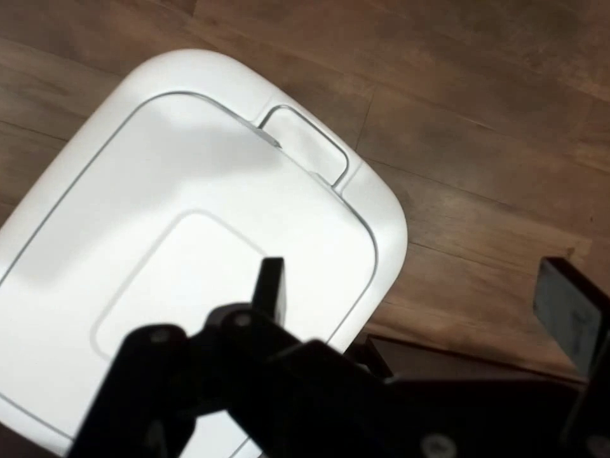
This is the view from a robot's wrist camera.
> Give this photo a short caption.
Robot gripper above a white lidded bin
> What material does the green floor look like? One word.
Wood (it's brown, not green).
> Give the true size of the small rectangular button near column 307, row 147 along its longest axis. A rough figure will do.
I make the small rectangular button near column 307, row 147 about 0.09 m.
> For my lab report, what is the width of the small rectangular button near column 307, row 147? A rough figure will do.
About 0.04 m.
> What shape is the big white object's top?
It is a rectangle with rounded corners.
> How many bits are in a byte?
Eight bits
